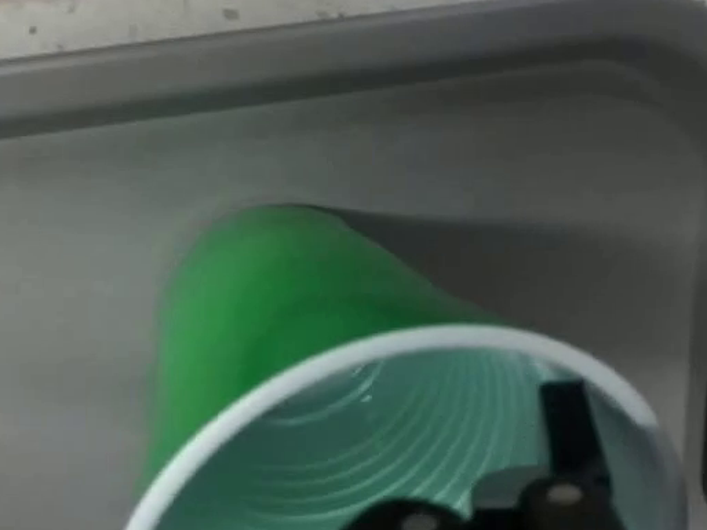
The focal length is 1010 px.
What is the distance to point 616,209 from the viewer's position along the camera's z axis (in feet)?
0.872

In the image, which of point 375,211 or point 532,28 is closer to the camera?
point 532,28

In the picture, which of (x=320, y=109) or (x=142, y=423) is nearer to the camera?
(x=320, y=109)

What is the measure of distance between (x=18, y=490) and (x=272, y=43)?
14.0 centimetres

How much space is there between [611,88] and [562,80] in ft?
0.043

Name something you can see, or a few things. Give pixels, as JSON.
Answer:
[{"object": "cup", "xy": [266, 285]}]

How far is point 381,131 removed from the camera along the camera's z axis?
0.246 meters

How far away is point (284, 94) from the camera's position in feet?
0.777

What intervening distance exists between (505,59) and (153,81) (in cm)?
8.0

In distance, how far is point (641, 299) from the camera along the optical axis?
28.0 centimetres

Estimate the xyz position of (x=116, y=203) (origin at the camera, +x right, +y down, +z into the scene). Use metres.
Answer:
(-0.055, -0.014, 0.245)

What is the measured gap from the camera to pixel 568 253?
10.63 inches

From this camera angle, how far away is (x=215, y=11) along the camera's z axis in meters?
0.230

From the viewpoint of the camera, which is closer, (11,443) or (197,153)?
(197,153)

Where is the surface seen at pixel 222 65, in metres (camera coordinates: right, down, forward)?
(-0.028, -0.043, 0.227)

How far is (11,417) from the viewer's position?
0.876 ft

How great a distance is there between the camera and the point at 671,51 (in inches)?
9.38

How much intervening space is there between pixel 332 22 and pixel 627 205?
94 millimetres
